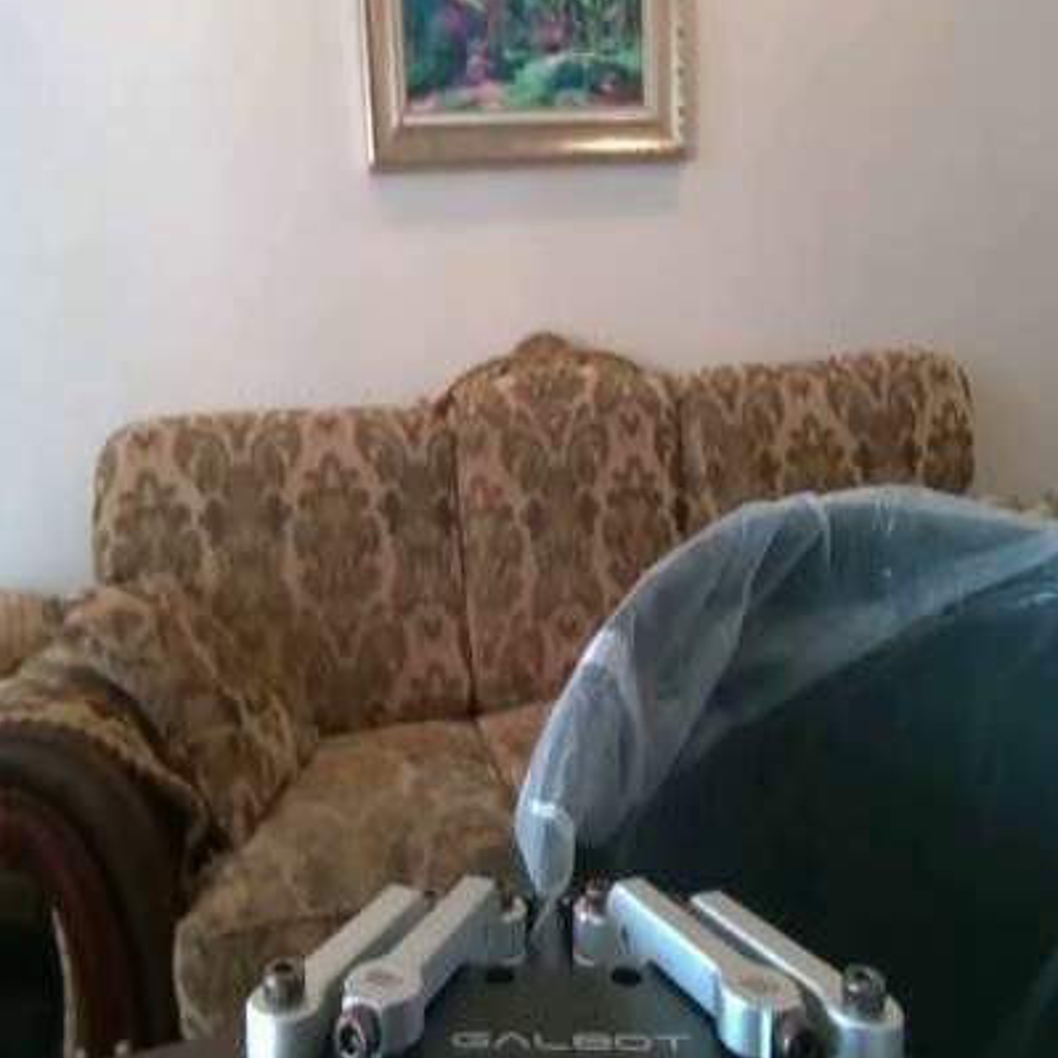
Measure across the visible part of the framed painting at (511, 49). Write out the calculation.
Actual span ≈ 78.3 cm
Edges: (366, 53), (682, 46)
Span in the image = √((682 − 366)² + (53 − 46)²) = 316 px
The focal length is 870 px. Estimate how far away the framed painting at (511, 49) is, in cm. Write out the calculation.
Distance from the camera = focal length × actual span / span in the image = 870 × 78.3 / 316 = 215.6 cm
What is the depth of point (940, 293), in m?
2.381
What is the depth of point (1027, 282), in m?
2.432
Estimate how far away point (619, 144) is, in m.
2.160
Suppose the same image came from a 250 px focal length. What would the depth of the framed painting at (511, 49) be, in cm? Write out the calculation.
Distance from the camera = focal length × actual span / span in the image = 250 × 78.3 / 316 = 61.9 cm
